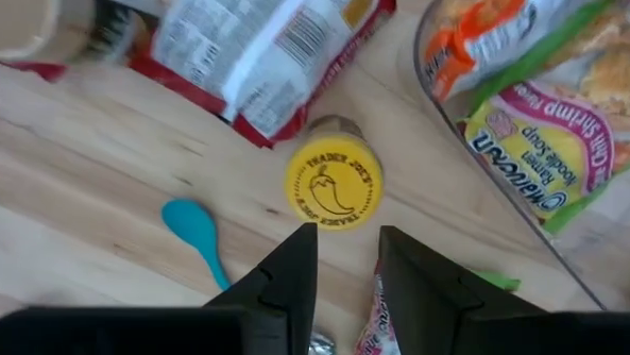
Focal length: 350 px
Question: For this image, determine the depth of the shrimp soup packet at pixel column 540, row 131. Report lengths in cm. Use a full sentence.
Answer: The range from the camera to the shrimp soup packet at pixel column 540, row 131 is 20.4cm.

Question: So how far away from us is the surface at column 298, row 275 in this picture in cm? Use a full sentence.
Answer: Judging by eye, the surface at column 298, row 275 is 7.0cm from the camera.

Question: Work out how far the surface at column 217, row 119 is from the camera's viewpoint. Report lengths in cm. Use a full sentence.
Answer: Relative to the camera, the surface at column 217, row 119 sits at a depth of 27.1cm.

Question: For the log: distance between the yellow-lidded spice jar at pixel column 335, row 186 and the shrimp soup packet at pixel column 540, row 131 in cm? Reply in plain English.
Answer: Straight-line distance, the yellow-lidded spice jar at pixel column 335, row 186 to the shrimp soup packet at pixel column 540, row 131: 13.5cm.

